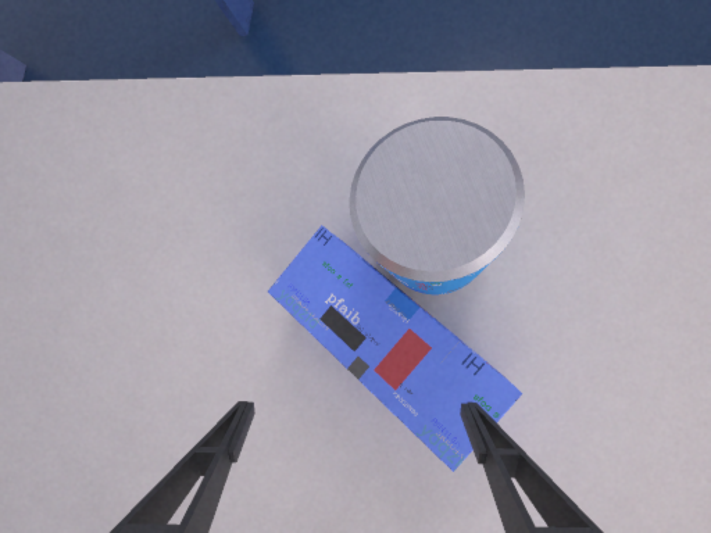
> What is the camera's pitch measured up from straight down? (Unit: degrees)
about 16°
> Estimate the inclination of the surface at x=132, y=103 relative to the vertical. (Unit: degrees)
about 90°
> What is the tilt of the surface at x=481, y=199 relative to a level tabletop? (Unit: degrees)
about 0°
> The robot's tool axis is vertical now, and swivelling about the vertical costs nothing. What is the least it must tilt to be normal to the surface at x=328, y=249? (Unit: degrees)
about 0°
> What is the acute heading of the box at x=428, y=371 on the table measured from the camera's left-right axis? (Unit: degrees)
about 41°
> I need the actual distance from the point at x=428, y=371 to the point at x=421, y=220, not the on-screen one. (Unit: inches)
about 3.7 inches
